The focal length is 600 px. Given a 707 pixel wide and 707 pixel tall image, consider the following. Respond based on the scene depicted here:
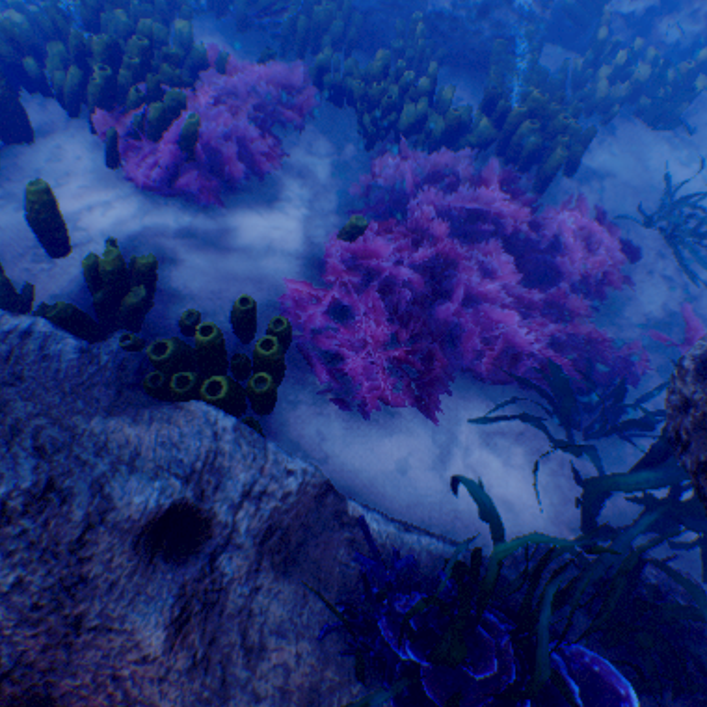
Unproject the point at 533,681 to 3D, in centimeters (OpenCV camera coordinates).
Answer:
(84, 153, 273)

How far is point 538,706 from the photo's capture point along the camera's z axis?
292 centimetres

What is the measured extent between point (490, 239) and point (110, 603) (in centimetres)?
421

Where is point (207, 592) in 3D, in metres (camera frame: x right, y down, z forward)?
(-0.72, 1.19, 3.03)

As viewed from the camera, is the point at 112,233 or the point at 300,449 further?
the point at 112,233

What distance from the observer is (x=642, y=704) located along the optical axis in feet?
10.7

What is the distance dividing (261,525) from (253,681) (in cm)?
75

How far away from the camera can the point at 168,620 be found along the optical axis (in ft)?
9.21

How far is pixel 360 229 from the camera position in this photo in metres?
4.88

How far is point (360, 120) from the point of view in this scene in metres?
6.61

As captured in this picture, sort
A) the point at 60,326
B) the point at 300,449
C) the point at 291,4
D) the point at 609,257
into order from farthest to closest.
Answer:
the point at 291,4 → the point at 609,257 → the point at 300,449 → the point at 60,326

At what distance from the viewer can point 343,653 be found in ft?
10.0

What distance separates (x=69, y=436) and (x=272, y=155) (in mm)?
3827

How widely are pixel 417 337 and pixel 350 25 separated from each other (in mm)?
5025

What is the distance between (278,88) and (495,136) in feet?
8.68

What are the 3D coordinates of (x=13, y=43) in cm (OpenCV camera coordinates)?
(-327, -300, 599)

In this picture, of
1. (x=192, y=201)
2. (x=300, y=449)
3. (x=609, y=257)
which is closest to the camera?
(x=300, y=449)

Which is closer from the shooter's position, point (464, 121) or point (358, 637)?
point (358, 637)

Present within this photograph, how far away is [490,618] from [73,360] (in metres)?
2.67

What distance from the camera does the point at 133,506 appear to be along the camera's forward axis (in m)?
2.85

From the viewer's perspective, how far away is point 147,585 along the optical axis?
283cm

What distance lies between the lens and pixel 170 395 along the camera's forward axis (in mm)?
3845
